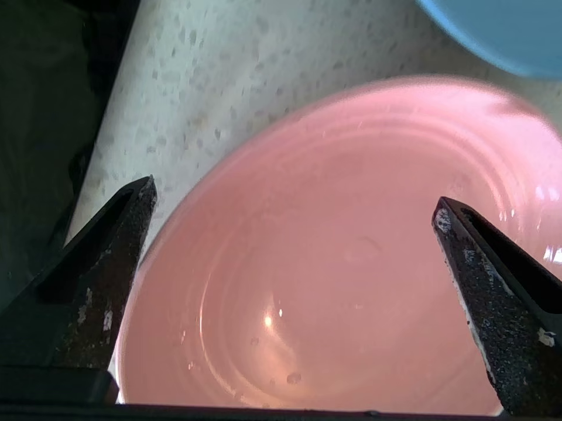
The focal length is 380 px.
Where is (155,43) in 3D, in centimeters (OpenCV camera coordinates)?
(-4.1, -5.5, 12.3)

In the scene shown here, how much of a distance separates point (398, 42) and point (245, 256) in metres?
0.105

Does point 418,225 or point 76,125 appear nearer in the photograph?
point 76,125

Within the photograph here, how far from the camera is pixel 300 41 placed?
13.8 cm

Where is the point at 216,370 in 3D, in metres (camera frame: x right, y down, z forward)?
(-0.030, 0.074, 0.174)

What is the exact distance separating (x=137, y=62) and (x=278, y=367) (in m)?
0.148

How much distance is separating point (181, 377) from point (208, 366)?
0.014 metres

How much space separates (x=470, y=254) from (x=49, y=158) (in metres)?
0.133

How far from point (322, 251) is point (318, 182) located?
0.036 meters

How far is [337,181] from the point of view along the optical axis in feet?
0.529

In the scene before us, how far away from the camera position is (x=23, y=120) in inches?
4.63

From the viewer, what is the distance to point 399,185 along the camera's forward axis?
0.174m

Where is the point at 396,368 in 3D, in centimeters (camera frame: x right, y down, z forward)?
(6.2, 8.5, 20.8)

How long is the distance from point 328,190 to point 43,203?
0.108 metres

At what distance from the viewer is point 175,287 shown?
152mm

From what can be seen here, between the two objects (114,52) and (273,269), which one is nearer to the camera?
(114,52)

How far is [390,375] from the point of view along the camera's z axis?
207 millimetres

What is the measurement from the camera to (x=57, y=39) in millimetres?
113

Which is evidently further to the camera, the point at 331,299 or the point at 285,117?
the point at 331,299

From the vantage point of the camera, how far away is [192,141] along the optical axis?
14.0 cm

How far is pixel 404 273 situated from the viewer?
19.7 centimetres
